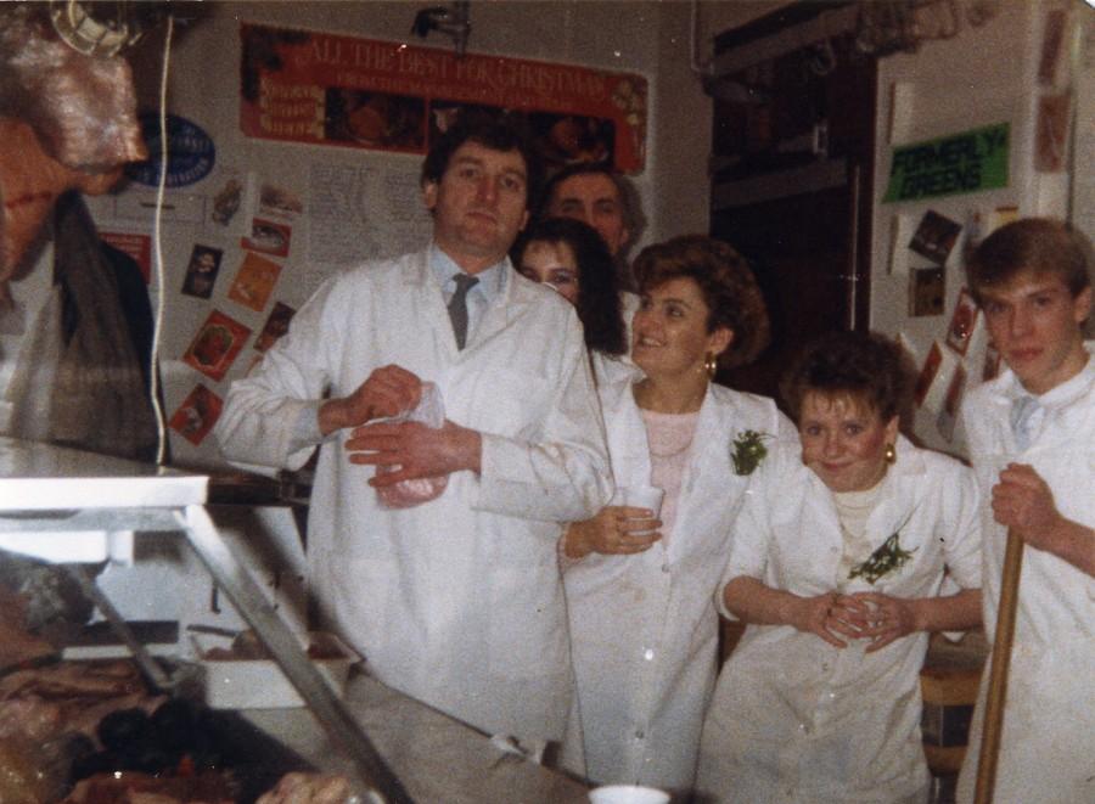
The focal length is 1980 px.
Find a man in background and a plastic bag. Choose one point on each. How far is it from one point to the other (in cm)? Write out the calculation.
Man in background: pixel (459, 477), depth ≈ 330.4 cm
Plastic bag: pixel (424, 484), depth ≈ 331.4 cm
Difference across the image ≈ 6.1 cm
Depth difference = 331.4 - 330.4 = 1.0 cm
Total distance = √(difference across the image² + depth difference²) = √(6.1² + 1.0²) = 6.2 cm
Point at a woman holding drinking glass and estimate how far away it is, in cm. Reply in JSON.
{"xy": [692, 523], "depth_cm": 355.4}
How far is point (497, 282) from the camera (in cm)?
344.2
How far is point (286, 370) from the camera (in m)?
3.318
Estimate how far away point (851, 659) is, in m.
3.474
